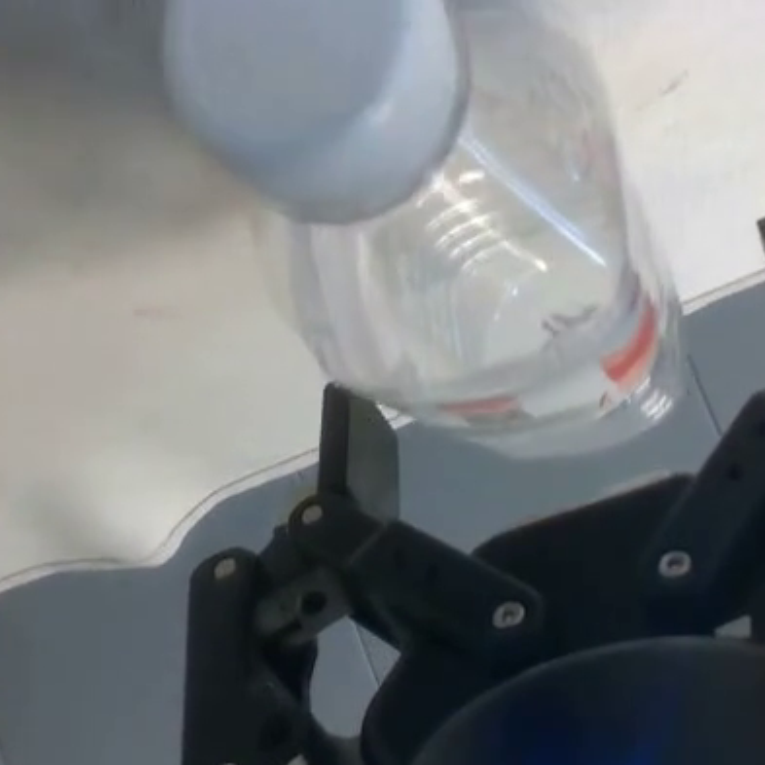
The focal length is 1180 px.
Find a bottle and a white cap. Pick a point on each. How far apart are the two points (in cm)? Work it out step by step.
Bottle: at (501, 306), depth ≈ 18.2 cm
White cap: at (327, 102), depth ≈ 13.1 cm
Gap across the image ≈ 2.7 cm
Depth gap = 18.2 − 13.1 = 5.1 cm
Distance = √(gap across the image² + depth gap²) = √(2.7² + 5.1²) = 5.8 cm
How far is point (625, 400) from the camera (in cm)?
24.5
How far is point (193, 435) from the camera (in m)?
0.432
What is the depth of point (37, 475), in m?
0.405
